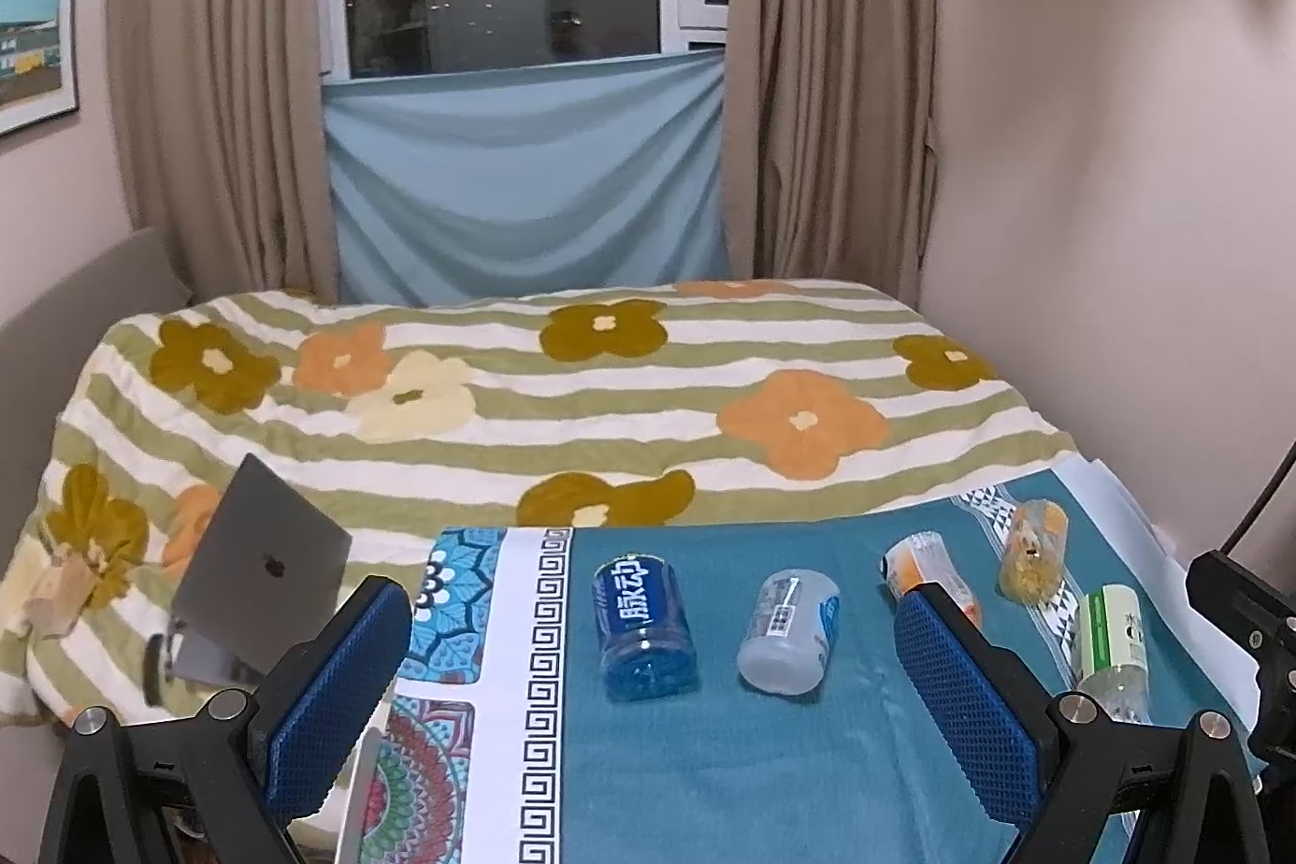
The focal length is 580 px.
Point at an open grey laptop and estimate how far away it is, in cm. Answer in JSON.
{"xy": [263, 576], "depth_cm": 55.6}
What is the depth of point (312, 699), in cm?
6.9
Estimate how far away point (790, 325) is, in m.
1.18
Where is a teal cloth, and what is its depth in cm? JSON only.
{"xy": [755, 828], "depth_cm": 28.3}
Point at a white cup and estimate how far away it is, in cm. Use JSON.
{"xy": [789, 632], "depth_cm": 34.2}
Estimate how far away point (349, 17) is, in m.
1.08
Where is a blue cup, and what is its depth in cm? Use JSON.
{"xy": [644, 627], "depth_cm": 34.8}
